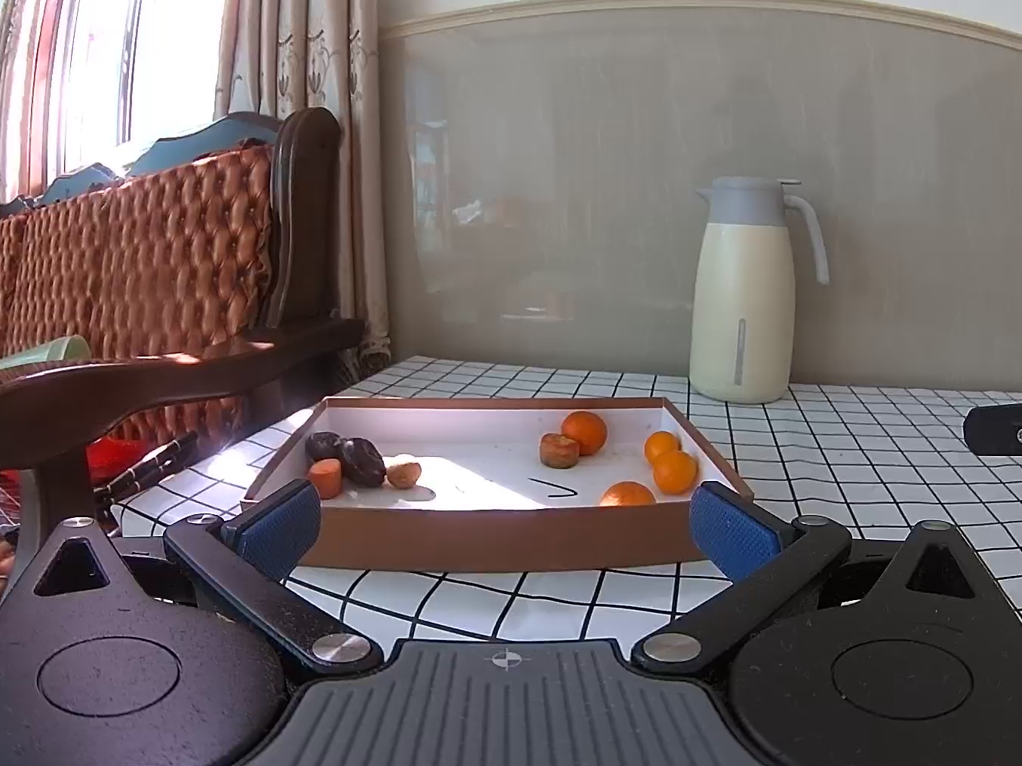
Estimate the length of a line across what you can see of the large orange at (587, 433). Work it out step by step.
True span ≈ 4.2 cm
Edge pixels: (570, 413), (601, 448)
Span in the image = √((601 − 570)² + (448 − 413)²) = 47 px
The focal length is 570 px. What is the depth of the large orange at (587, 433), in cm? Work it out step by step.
Distance from the camera = focal length × true span ÷ span in the image = 570 × 4.2 ÷ 47 = 50.9 cm
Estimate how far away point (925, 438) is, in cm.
49.2
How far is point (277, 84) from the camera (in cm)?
82.9
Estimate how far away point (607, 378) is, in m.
0.751
